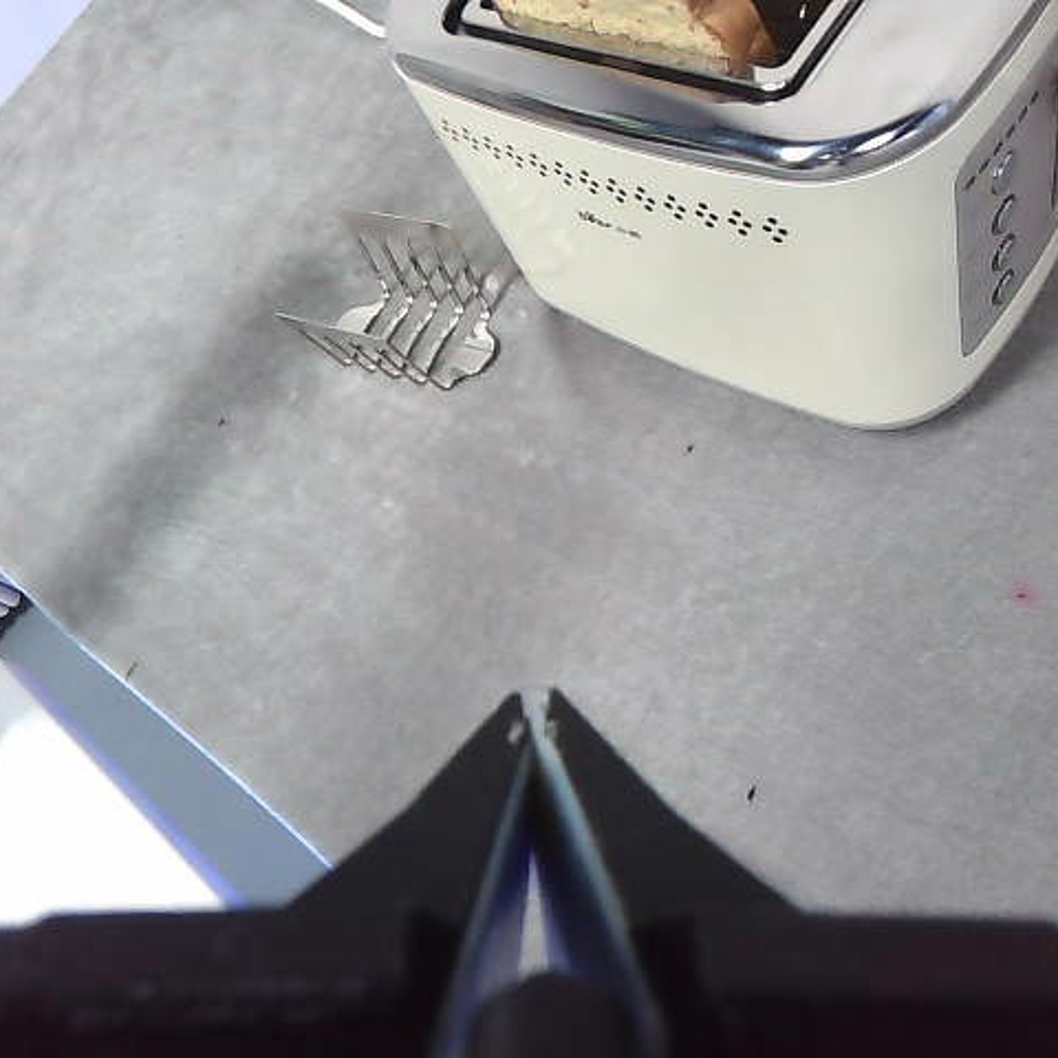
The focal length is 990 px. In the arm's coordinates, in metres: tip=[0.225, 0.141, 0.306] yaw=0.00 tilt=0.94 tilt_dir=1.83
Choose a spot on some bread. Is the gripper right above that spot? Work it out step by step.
Bread: at (697, 34)
Going straight down, the gripper lands at: (794, 997)
Gap right in the image ≈ 0.023 m (measured parallel to the ground, though from here the point appears left of the landing spot)
Gap up in the image ≈ 0.269 m
Image right, in the arm's axes = (cos(yaw), sin(yaw)) = (cos(0.00), sin(0.00)) = (1.000, 0.000)
Image up, in the arm's axes = (-sin(yaw), cos(yaw)) = (0.000, 1.000)
Move = gap right × image right + gap up × image up = 0.023 × (1.000, 0.000) + 0.269 × (0.000, 1.000) = (0.023, 0.269) m
New position = tip + move = (0.225, 0.141) + (0.023, 0.269) = (0.248, 0.410) m
Distance to move = √(0.023² + 0.269²) = 0.270 m
Lined up (within 0.02 m)? 0.270 ≥ 0.02, so no
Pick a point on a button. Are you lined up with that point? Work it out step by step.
Button: at (1006, 166)
Going straight down, the gripper lands at: (794, 997)
Gap right in the image ≈ 0.112 m
Gap up in the image ≈ 0.233 m
Image right, in the arm's axes = (cos(yaw), sin(yaw)) = (cos(0.00), sin(0.00)) = (1.000, 0.000)
Image up, in the arm's axes = (-sin(yaw), cos(yaw)) = (0.000, 1.000)
Move = gap right × image right + gap up × image up = 0.112 × (1.000, 0.000) + 0.233 × (0.000, 1.000) = (0.112, 0.233) m
New position = tip + move = (0.225, 0.141) + (0.112, 0.233) = (0.337, 0.374) m
Distance to move = √(0.112² + 0.233²) = 0.259 m
Lined up (within 0.02 m)? 0.259 ≥ 0.02, so no
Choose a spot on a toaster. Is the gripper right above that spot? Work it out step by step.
Toaster: at (823, 230)
Going straight down, the gripper lands at: (794, 997)
Gap right in the image ≈ 0.052 m
Gap up in the image ≈ 0.209 m
Image right, in the arm's axes = (cos(yaw), sin(yaw)) = (cos(0.00), sin(0.00)) = (1.000, 0.000)
Image up, in the arm's axes = (-sin(yaw), cos(yaw)) = (0.000, 1.000)
Move = gap right × image right + gap up × image up = 0.052 × (1.000, 0.000) + 0.209 × (0.000, 1.000) = (0.052, 0.209) m
New position = tip + move = (0.225, 0.141) + (0.052, 0.209) = (0.277, 0.350) m
Distance to move = √(0.052² + 0.209²) = 0.215 m
Lined up (within 0.02 m)? 0.215 ≥ 0.02, so no
